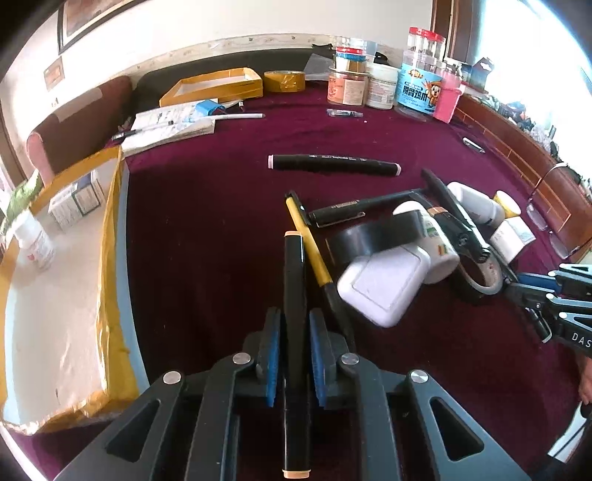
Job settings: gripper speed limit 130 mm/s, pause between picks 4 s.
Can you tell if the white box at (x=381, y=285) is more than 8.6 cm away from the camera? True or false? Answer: True
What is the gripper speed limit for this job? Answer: The gripper speed limit is 130 mm/s.
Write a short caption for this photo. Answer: A gripper holds a black marker-like stick over a cluttered maroon table.
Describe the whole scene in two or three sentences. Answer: A gripper reaches over a table covered in dark maroon cloth, with a black marker-like stick between its jaws. A pile of pens, tape and white containers sits to the right of it, and a tray with yellow-taped edges is on the left. More jars and another yellow-edged box stand toward the back, near a bright window.
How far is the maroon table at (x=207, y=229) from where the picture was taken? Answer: About 17.1 cm from the camera.
